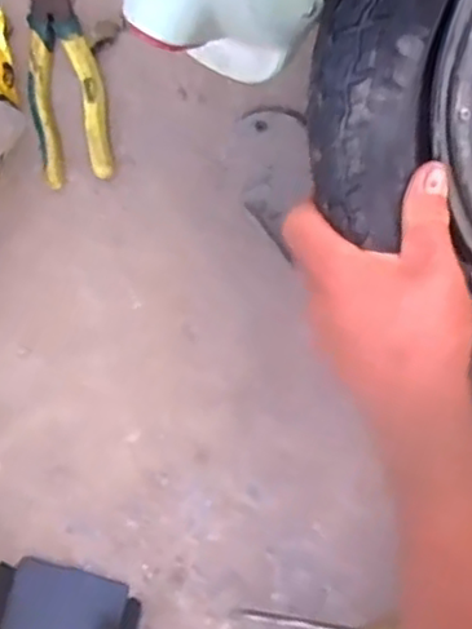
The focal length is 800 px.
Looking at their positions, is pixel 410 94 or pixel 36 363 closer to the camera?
pixel 410 94

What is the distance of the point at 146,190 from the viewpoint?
59.4cm

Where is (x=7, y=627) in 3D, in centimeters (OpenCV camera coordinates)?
(-15.3, 20.8, 55.7)

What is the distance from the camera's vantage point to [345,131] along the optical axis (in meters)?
0.412

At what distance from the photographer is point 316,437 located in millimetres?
561

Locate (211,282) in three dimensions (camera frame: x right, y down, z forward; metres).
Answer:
(-0.018, -0.024, 0.573)

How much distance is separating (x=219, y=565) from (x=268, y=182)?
0.272 m

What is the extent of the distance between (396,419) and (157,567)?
0.805 feet

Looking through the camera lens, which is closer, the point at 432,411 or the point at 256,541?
the point at 432,411

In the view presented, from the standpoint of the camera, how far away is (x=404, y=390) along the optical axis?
1.317ft

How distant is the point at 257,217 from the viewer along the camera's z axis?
1.909ft

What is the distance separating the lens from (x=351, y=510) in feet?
1.825

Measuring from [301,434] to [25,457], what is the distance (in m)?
0.195

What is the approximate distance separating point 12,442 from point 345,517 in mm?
238

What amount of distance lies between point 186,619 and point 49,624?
0.299ft

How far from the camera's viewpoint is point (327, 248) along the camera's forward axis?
43.1 centimetres

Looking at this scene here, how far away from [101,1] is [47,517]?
383mm

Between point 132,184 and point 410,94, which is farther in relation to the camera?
point 132,184

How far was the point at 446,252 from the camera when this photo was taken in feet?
1.363

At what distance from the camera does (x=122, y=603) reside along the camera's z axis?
1.815 ft

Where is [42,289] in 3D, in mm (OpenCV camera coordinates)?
(-141, -18, 583)
